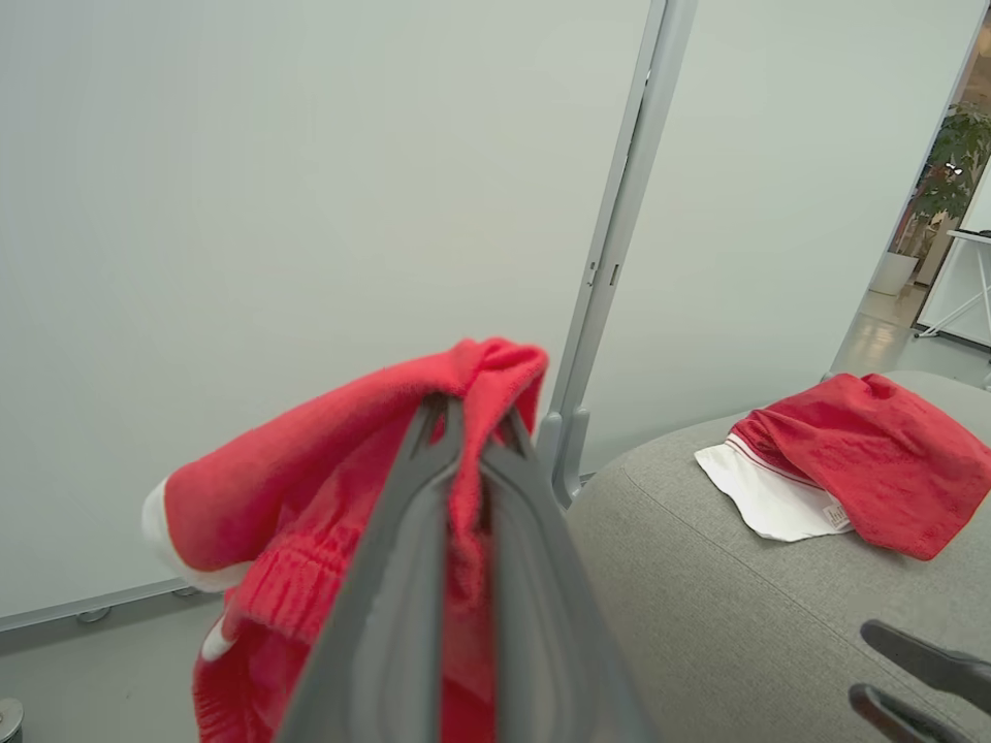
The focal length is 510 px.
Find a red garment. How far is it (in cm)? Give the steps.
Position in the image: (852, 434)
Edges: (833, 496), (913, 393)
Span in pixels = √((913 - 833)² + (496 - 393)²) = 130 px
Real span ≈ 12.4 cm
Distance = focal length × real span / span in pixels = 510 × 12.4 / 130 = 48.6 cm
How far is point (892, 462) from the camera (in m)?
0.45
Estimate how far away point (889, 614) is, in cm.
38.4
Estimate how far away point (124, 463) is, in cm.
53.2
